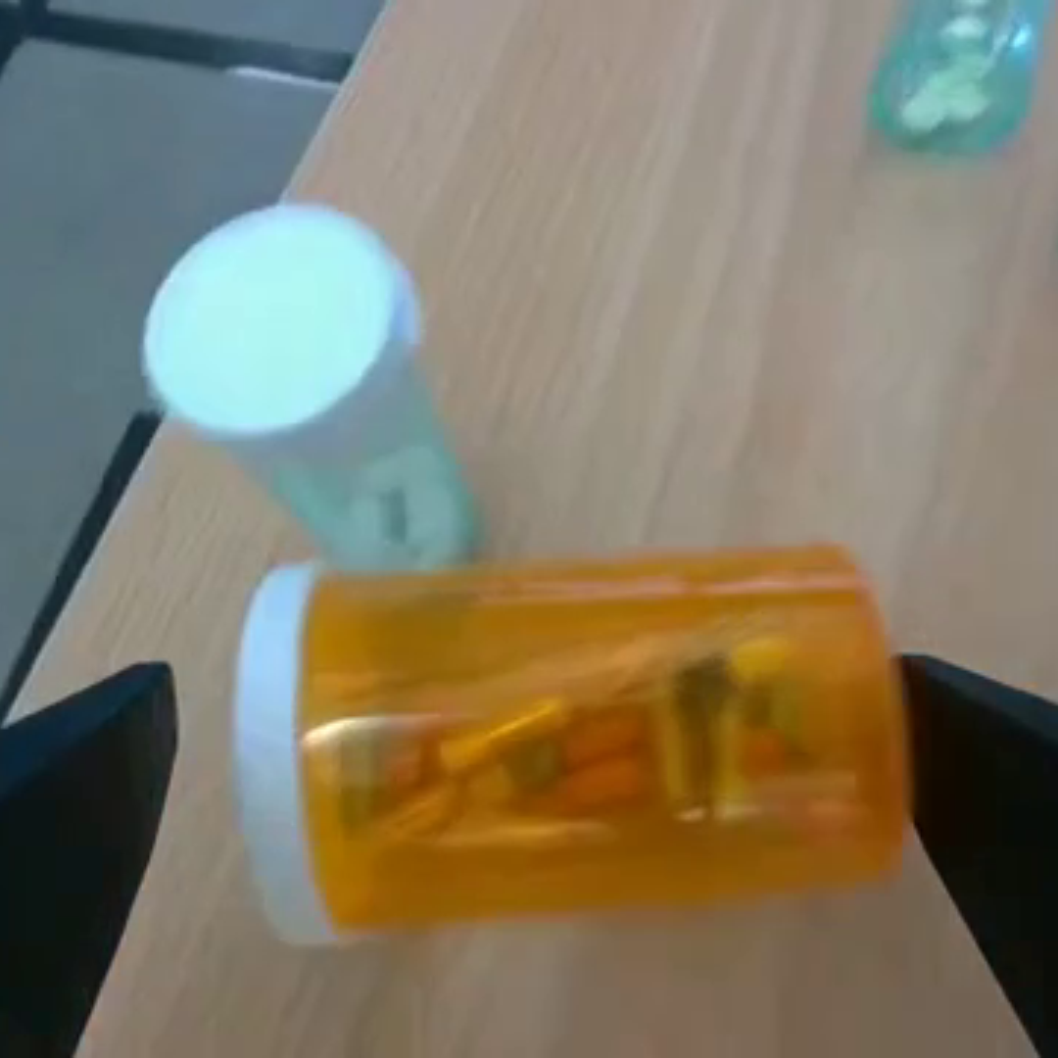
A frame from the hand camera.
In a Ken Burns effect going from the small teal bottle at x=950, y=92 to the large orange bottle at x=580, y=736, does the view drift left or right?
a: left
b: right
a
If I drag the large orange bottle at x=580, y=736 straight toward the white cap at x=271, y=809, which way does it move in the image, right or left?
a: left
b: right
a
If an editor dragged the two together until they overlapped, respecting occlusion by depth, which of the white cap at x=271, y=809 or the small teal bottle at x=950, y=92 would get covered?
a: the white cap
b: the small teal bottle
b
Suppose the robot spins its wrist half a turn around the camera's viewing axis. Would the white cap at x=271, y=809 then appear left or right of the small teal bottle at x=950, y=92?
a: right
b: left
a
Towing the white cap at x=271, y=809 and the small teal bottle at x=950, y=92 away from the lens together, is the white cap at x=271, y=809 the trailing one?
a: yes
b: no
a
